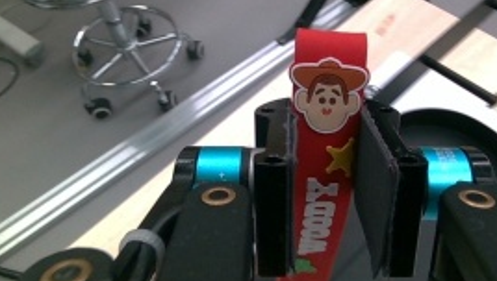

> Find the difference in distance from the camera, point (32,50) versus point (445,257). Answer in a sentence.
Point (32,50) is farther by 1235 mm.
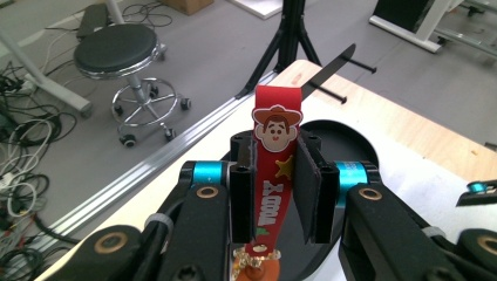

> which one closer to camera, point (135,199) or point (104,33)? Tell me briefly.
point (135,199)
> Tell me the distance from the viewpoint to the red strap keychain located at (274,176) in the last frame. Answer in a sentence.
It's roughly 101 mm from the lens.
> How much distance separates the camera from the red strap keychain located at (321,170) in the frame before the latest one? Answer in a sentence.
The red strap keychain located at (321,170) in the frame before the latest one sits about 100 mm away.
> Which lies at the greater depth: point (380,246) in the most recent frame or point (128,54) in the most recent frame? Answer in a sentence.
My answer is point (128,54) in the most recent frame.
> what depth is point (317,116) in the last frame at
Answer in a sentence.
The depth is 506 mm.
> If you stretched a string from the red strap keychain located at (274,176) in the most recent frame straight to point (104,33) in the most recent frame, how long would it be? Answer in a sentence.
The distance is about 1159 mm.
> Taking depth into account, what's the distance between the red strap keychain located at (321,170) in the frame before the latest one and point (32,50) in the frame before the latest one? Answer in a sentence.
It's about 1421 mm.
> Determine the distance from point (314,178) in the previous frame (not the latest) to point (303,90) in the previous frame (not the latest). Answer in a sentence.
The distance is about 25 mm.
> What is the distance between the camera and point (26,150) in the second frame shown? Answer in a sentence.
It's roughly 1210 mm from the lens.
